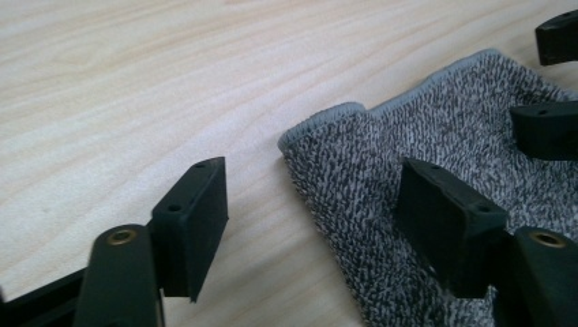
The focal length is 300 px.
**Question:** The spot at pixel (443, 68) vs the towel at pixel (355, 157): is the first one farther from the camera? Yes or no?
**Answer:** Yes

